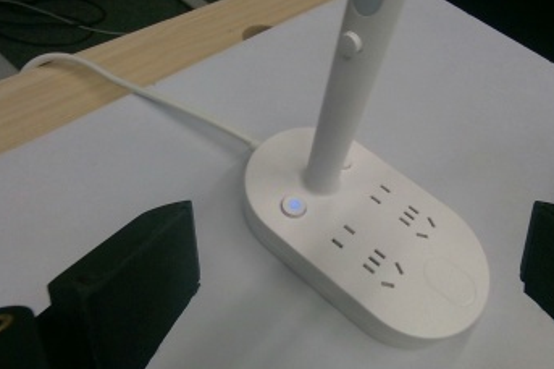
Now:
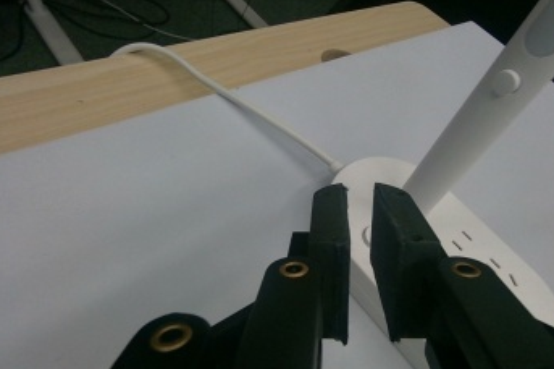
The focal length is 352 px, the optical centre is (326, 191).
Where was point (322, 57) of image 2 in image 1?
[243, 35]
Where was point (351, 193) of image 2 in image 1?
[265, 168]
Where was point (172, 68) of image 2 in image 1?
[86, 75]
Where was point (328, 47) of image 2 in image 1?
[249, 24]
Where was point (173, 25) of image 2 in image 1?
[112, 21]
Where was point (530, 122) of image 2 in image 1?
[457, 66]
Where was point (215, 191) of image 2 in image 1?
[141, 190]
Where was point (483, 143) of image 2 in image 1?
[355, 102]
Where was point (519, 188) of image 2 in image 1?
[446, 133]
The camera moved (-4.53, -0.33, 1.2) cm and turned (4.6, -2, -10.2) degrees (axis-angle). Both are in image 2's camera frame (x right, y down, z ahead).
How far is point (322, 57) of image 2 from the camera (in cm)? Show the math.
Same point in image 1: (243, 35)
Lens distortion: small
With the camera's turn undone = (243, 35) rotated by (-4.6, 2, 10.2) degrees = (284, 58)
Shift in x = 284 - 322 = -38 px
Pixels from centre = 284 - 326 = -42 px
Depth = (focal length * move right - pixels from centre * move ahead) / shift = (352 * (-4.53) - (-42) * 1.2) / (-38) = (-1594.56 - (-50.4)) / (-38) = -1544.16 / (-38) = 40.6 cm
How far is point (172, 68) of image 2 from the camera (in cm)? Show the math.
Same point in image 1: (86, 75)
Lens distortion: small
With the camera's turn undone = (86, 75) rotated by (-4.6, 2, 10.2) degrees = (130, 70)
Shift in x = 130 - 172 = -42 px
Pixels from centre = 130 - 326 = -196 px
Depth = (focal length * move right - pixels from centre * move ahead) / shift = (352 * (-4.53) - (-196) * 1.2) / (-42) = (-1594.56 - (-235.2)) / (-42) = -1359.36 / (-42) = 32.4 cm
